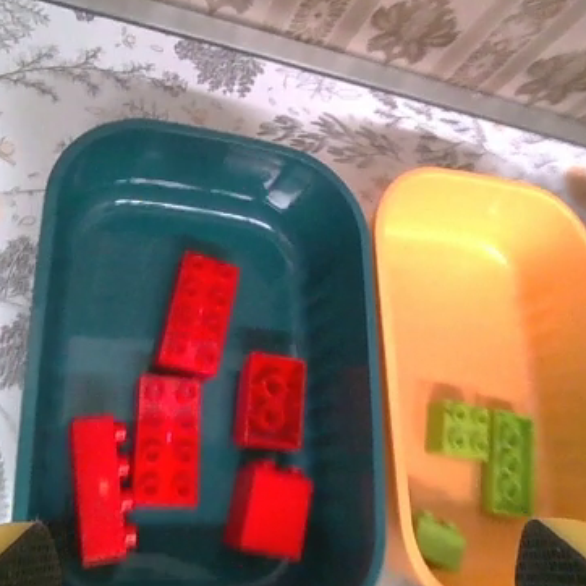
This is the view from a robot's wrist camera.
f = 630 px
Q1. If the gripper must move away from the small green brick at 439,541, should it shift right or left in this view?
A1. left

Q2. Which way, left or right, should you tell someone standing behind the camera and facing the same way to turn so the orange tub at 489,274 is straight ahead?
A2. right

